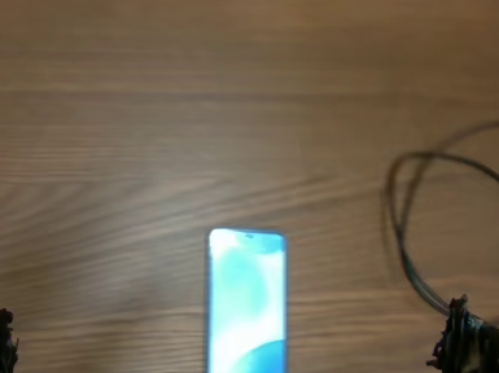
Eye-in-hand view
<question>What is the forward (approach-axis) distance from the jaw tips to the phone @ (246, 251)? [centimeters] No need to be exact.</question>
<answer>27cm</answer>
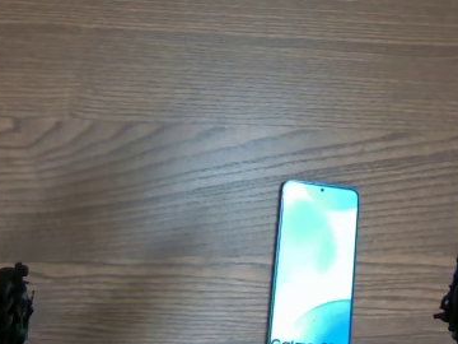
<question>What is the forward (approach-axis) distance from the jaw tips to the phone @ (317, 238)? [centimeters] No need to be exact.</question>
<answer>23cm</answer>
